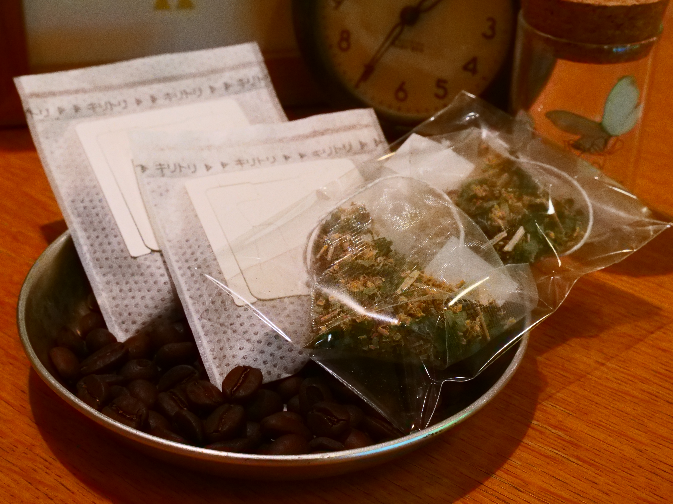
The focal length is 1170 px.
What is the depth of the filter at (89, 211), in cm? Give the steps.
Opposite edges: (29, 75), (129, 336)
True size ≈ 7.8 cm
Apparent size = √((129 - 29)² + (336 - 75)²) = 280 px
Depth = focal length × true size / apparent size = 1170 × 7.8 / 280 = 32.6 cm
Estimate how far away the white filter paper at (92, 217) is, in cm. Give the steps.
Opposite edges: (24, 75), (127, 337)
True size ≈ 7.8 cm
Apparent size = √((127 - 24)² + (337 - 75)²) = 282 px
Depth = focal length × true size / apparent size = 1170 × 7.8 / 282 = 32.4 cm
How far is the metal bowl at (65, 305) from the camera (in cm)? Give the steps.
Opposite edges: (22, 283), (498, 392)
True size ≈ 12.6 cm
Apparent size = √((498 - 22)² + (392 - 283)²) = 488 px
Depth = focal length × true size / apparent size = 1170 × 12.6 / 488 = 30.2 cm
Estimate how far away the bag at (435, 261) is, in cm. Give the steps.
Opposite edges: (202, 273), (667, 225)
True size ≈ 11.6 cm
Apparent size = √((667 - 202)² + (273 - 225)²) = 467 px
Depth = focal length × true size / apparent size = 1170 × 11.6 / 467 = 29.1 cm
